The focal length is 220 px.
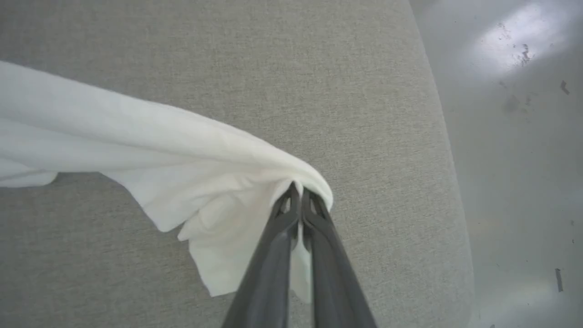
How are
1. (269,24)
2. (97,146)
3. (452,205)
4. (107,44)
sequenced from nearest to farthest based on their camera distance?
(97,146) → (107,44) → (269,24) → (452,205)

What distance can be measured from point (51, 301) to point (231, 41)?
0.700 ft

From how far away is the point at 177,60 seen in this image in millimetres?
167

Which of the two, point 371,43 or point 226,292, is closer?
point 226,292

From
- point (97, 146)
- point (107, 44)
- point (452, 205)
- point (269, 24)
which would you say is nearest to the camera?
point (97, 146)

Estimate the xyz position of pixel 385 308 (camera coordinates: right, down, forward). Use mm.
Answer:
(76, 120, 183)

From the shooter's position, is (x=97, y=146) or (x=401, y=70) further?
(x=401, y=70)

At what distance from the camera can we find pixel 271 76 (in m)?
0.19

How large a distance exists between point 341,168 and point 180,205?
0.410ft

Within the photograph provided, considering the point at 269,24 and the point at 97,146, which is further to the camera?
the point at 269,24

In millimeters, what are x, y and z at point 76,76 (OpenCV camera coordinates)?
(-148, -59, 148)

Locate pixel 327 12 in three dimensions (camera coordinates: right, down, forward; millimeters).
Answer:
(34, -145, 215)

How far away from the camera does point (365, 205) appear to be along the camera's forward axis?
0.629 feet

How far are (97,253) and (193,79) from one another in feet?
0.43

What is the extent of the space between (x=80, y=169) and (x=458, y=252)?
317 millimetres

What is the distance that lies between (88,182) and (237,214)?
0.10 m

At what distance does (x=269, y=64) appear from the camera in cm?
18.7

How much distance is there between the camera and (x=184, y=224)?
0.498 ft

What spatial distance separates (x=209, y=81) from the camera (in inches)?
6.73

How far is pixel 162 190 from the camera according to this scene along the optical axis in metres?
0.15

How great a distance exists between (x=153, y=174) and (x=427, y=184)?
9.10 inches

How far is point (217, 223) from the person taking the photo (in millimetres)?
149

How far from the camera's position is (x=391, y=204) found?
0.654 ft
